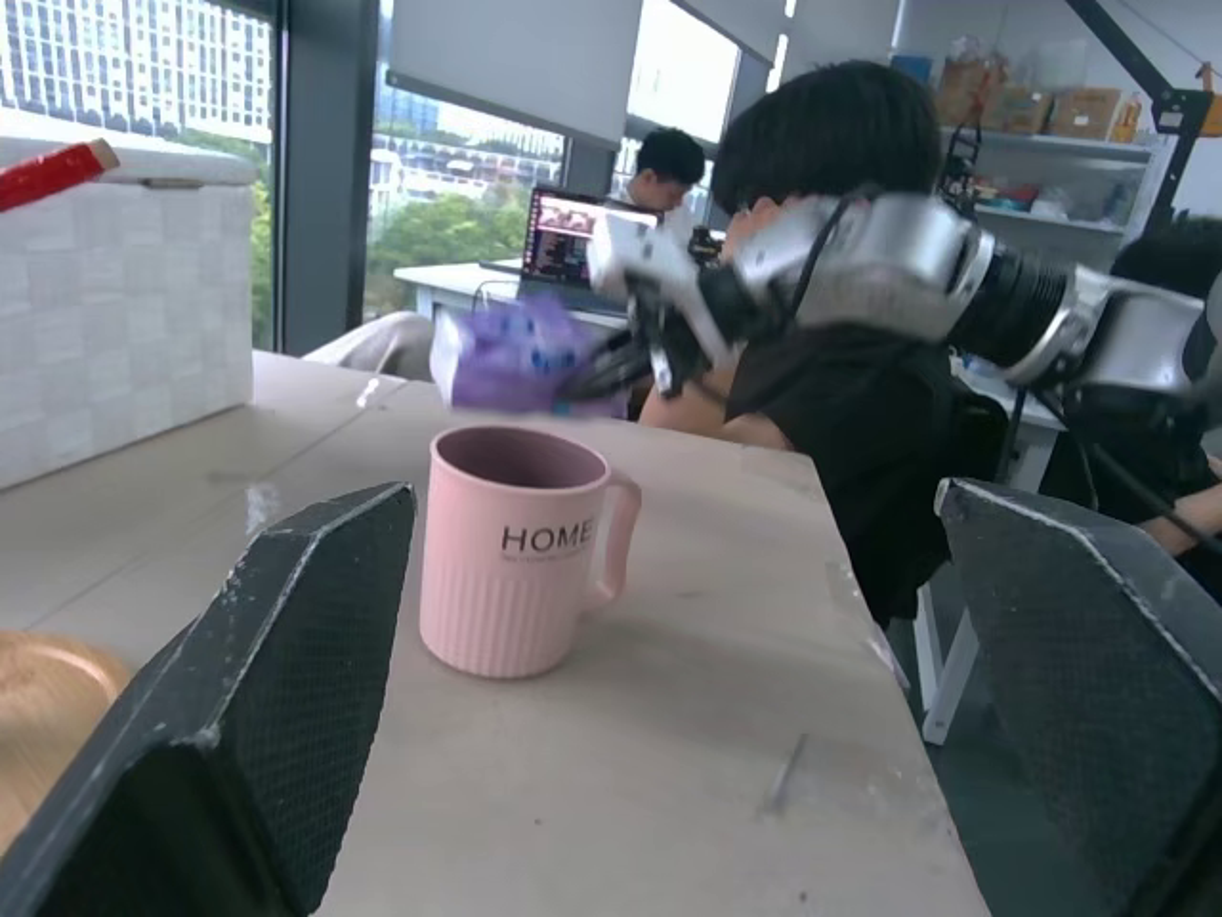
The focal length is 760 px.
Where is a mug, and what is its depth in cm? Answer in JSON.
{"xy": [520, 497], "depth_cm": 29.6}
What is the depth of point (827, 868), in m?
0.263
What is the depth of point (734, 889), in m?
0.248
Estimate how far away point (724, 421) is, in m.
0.839
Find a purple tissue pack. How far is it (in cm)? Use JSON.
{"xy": [503, 358], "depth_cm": 40.6}
